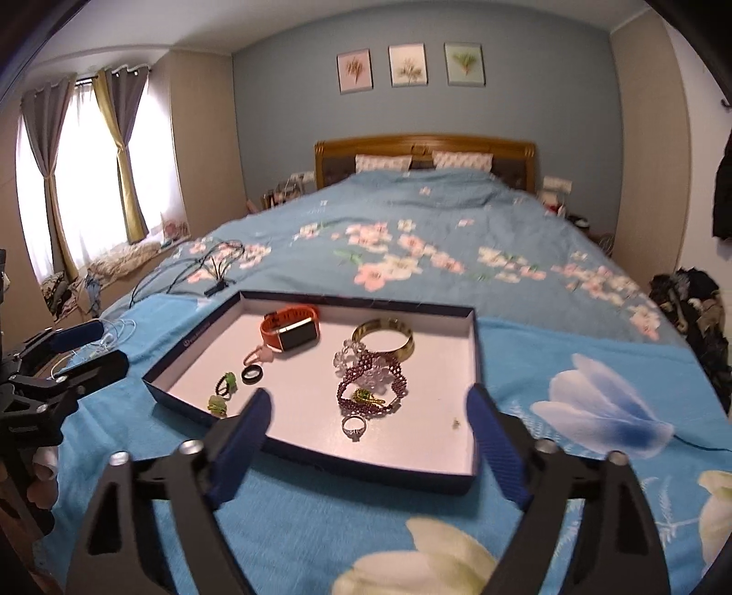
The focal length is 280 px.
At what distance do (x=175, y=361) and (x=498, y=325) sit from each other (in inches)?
14.02

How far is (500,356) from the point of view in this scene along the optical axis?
0.251 m

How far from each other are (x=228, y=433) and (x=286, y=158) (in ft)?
9.229

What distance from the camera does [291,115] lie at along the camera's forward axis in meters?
2.037

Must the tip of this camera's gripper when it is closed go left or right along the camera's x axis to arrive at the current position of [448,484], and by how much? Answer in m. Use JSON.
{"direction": "right", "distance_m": 0.047}

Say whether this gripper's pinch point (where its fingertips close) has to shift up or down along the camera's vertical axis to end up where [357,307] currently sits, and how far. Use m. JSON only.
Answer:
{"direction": "up", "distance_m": 0.047}

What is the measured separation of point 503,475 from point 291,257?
2.094 ft

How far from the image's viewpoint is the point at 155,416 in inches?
8.17

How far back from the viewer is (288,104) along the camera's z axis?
1981 mm

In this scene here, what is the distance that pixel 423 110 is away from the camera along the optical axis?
1735 mm

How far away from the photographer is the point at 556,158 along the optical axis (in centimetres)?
156.7

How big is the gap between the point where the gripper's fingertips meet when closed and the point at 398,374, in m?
0.112

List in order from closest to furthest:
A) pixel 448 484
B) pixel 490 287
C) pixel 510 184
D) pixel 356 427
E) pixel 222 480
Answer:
pixel 222 480, pixel 448 484, pixel 356 427, pixel 490 287, pixel 510 184

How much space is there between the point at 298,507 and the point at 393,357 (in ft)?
0.518

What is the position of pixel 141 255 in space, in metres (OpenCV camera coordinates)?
(-1.773, -0.485, 1.633)

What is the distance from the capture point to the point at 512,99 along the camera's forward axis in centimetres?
144.3

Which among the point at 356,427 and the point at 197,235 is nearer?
the point at 356,427

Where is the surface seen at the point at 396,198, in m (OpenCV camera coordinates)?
(0.141, -0.577, 1.284)

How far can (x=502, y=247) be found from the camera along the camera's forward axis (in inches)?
31.60

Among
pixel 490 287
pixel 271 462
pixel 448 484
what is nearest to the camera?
pixel 448 484

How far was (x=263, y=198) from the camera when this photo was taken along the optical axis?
7.580ft

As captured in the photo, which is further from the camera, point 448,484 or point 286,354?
point 286,354

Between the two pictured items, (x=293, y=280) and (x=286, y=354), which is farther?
(x=293, y=280)

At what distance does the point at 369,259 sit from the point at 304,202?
1.080m

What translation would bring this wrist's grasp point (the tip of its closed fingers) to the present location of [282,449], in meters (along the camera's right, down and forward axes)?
(-0.058, 0.051, 0.038)

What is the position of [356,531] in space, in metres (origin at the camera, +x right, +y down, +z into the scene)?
(-0.007, 0.130, 0.134)

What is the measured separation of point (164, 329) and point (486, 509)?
44.0cm
